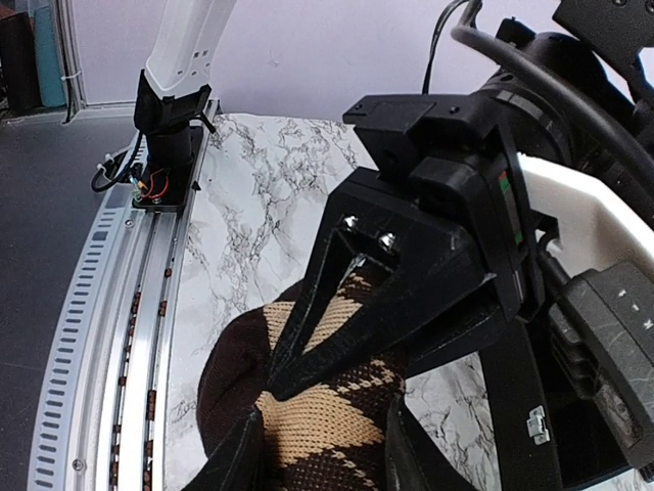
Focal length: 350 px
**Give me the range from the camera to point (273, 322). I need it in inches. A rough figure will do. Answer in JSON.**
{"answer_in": 5}

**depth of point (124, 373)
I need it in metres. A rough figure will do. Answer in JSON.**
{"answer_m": 0.27}

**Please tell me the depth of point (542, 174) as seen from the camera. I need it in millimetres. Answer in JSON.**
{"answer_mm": 86}

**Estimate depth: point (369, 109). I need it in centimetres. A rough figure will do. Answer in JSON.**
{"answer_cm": 11}

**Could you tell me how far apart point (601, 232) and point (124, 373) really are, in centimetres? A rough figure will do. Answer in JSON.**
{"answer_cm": 34}

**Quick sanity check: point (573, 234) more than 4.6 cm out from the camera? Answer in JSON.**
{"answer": true}

